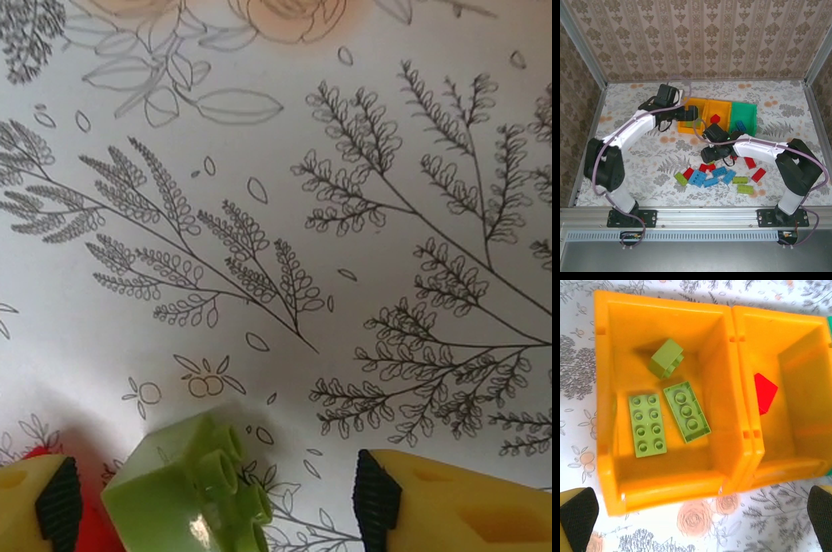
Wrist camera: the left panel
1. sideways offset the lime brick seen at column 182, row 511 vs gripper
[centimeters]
left 0.7 cm
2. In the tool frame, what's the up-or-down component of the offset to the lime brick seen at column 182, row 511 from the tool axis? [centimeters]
down 1.3 cm
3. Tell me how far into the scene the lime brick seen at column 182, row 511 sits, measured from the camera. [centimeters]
approximately 10.2 cm
